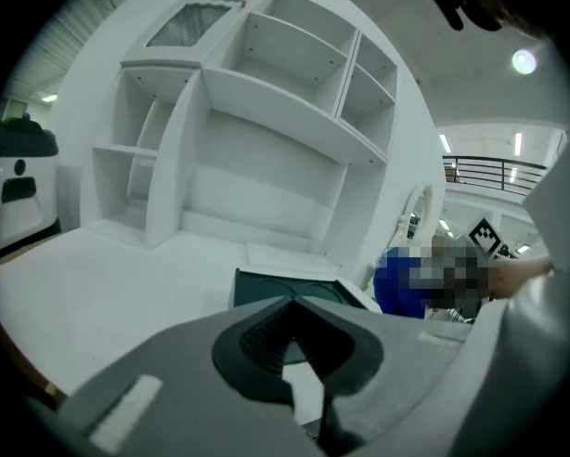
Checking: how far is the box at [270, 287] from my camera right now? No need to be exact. 25 cm
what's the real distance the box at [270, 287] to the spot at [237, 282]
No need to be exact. 7 cm
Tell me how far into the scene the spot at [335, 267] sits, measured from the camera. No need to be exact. 61 cm
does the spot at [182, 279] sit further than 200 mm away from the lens yes
